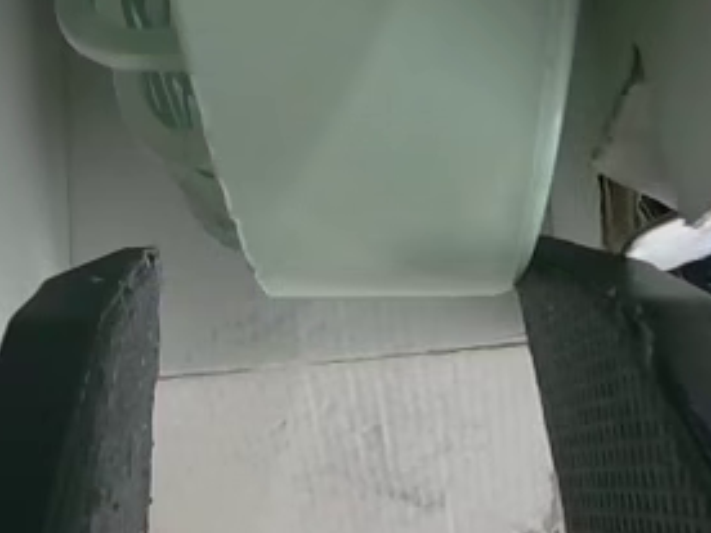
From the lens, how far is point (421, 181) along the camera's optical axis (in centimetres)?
8.0

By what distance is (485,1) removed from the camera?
0.07m

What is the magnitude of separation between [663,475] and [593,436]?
14 millimetres

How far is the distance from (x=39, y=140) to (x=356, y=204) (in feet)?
0.40

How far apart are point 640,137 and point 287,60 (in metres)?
0.03

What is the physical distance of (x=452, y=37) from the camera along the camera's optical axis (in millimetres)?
69

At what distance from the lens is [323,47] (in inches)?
2.71

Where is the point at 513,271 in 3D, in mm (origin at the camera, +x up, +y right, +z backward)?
(0, 14, -93)

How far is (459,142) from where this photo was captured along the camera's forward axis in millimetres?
77

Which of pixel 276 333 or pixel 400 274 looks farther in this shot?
pixel 276 333

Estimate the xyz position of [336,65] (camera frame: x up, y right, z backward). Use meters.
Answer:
(0.014, -0.001, -0.070)

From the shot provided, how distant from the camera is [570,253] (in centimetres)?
9.4

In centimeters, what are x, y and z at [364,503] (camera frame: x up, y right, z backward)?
(-4.3, 0.1, -18.8)

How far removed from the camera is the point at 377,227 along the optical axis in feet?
0.28

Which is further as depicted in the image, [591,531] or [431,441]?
[431,441]

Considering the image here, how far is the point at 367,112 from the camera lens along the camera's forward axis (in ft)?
0.24

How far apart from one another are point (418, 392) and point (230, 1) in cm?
11.6

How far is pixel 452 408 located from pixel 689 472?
11.0cm

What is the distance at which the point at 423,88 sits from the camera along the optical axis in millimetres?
72

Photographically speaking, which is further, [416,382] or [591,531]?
[416,382]
